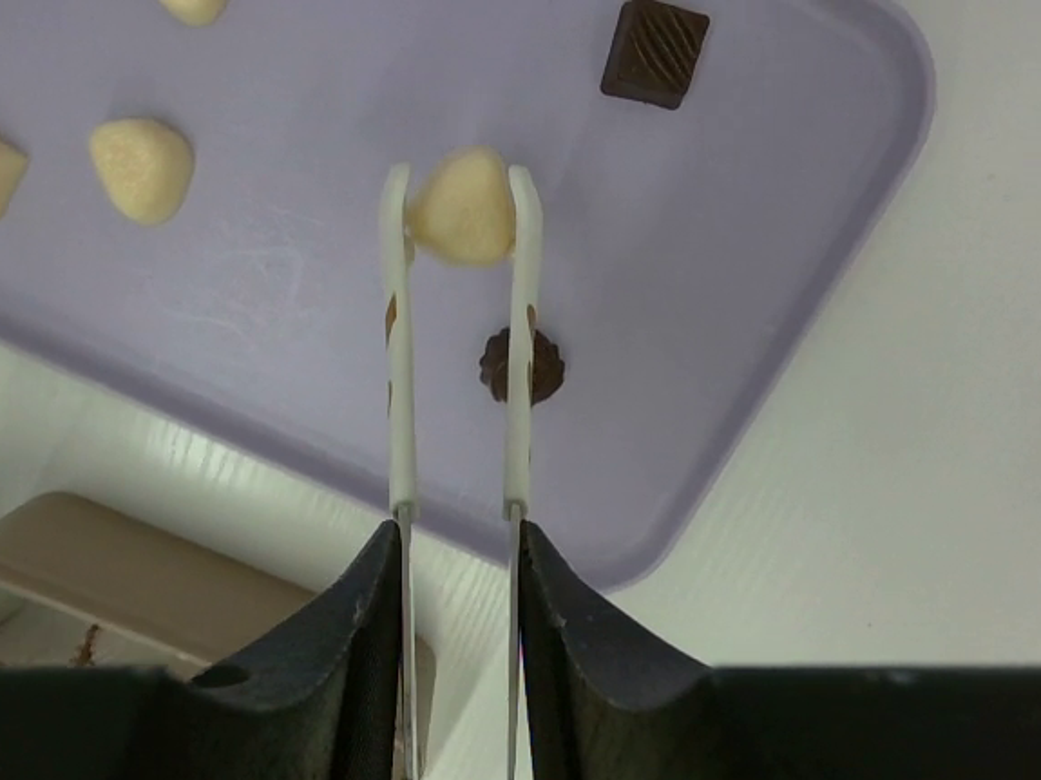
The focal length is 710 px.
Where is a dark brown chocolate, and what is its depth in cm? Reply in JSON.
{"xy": [659, 37], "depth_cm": 21.0}
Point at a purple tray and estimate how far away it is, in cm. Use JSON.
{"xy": [708, 221], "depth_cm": 24.1}
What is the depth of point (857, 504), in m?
0.273
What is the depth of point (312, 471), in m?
0.272
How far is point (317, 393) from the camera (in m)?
0.264
